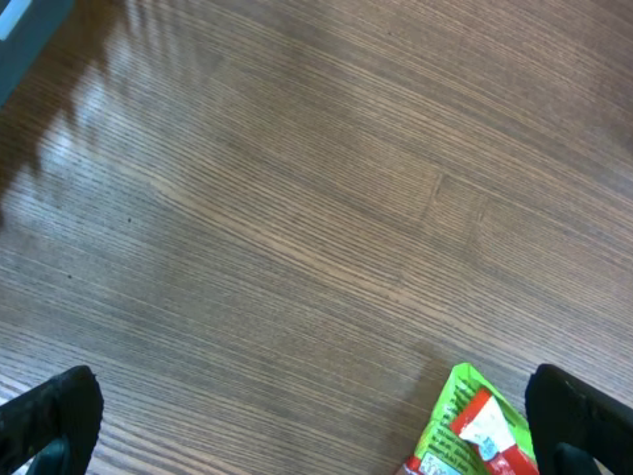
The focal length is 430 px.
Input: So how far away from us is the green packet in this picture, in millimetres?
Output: around 245 mm
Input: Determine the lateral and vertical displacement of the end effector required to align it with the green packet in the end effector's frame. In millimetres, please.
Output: right by 74 mm; down by 148 mm
